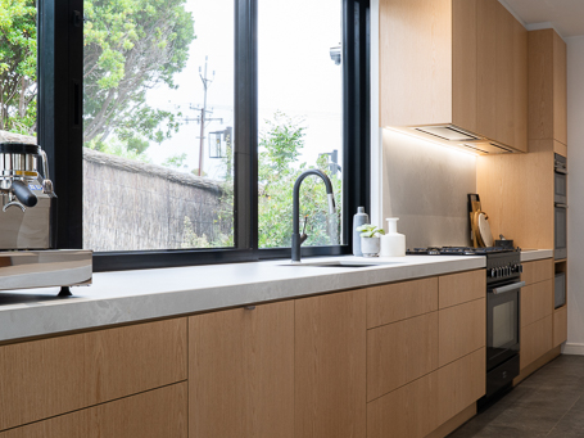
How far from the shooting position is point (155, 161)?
2.73 metres

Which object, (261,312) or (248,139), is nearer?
(261,312)

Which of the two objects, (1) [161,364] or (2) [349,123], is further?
(2) [349,123]

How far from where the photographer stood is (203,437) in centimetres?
181

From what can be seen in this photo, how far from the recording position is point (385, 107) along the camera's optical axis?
165 inches

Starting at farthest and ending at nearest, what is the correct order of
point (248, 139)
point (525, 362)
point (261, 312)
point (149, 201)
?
1. point (525, 362)
2. point (248, 139)
3. point (149, 201)
4. point (261, 312)

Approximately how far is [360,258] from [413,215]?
1.12 metres

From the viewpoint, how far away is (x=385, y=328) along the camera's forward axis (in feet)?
9.42

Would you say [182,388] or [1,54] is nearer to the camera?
[182,388]

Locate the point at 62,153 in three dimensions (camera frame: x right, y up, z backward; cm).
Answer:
(-70, 20, -225)

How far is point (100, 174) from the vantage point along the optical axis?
2456 millimetres

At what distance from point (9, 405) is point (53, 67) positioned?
124 cm

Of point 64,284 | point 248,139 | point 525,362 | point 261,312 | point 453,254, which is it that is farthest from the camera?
point 525,362

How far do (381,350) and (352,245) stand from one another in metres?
1.37

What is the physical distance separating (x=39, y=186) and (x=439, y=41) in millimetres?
3011

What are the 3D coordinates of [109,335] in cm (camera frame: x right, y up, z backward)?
(-38, -24, -151)

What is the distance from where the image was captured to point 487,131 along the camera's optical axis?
4643mm

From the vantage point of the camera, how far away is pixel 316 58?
391 centimetres

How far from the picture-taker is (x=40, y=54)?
2.25 m

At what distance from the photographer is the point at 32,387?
1.33m

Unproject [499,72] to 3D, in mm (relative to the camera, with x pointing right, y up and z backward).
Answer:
(1362, 959, -4937)

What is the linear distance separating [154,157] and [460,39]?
7.09ft

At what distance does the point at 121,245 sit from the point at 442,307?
5.28ft
